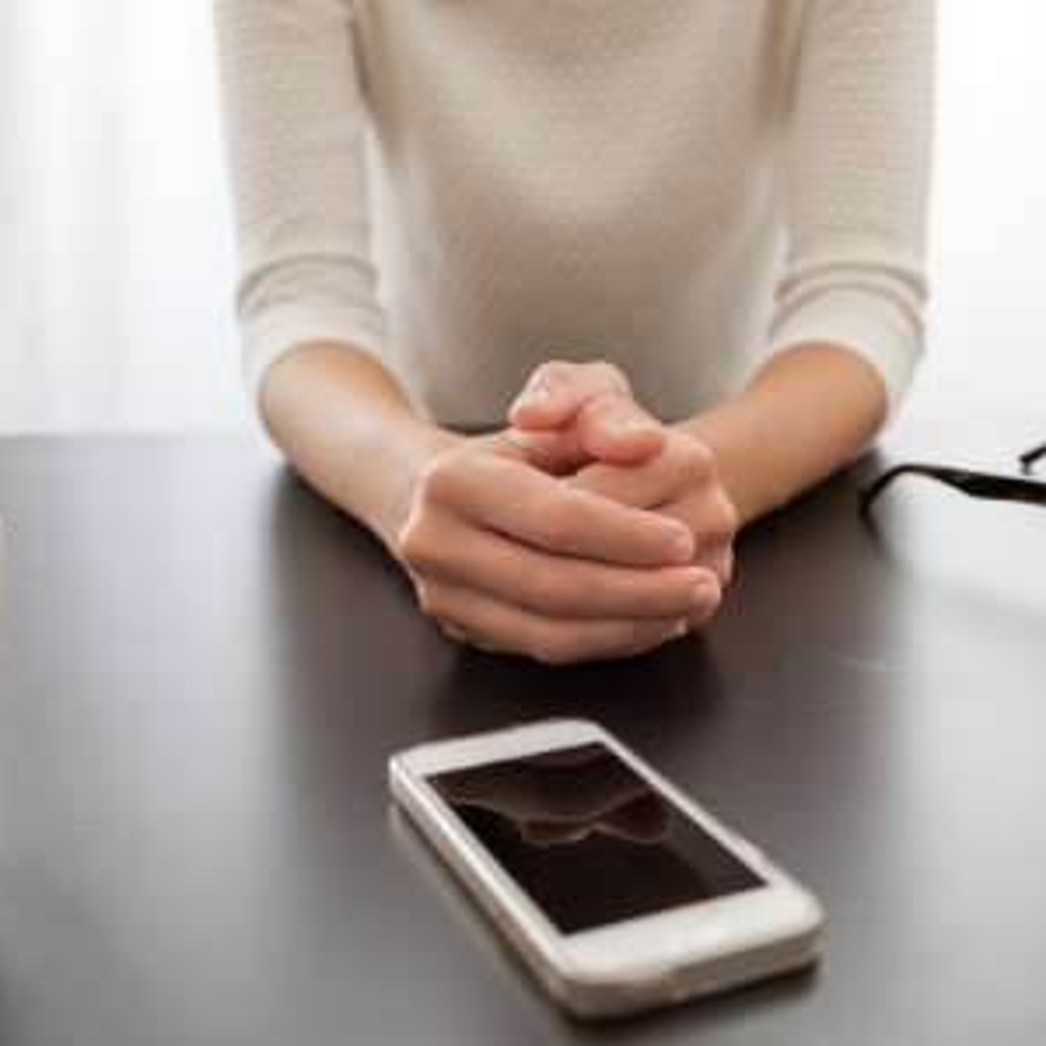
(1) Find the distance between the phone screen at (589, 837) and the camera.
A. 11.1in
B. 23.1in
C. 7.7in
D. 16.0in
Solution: D
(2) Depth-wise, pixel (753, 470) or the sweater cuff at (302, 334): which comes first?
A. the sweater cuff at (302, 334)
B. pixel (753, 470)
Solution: B
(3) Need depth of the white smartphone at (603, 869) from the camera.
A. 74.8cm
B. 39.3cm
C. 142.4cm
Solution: B
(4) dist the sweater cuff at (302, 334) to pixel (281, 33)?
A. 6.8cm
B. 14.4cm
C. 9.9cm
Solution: B
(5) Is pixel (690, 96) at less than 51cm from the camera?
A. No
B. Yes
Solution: A
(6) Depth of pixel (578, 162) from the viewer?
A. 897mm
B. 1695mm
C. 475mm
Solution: A
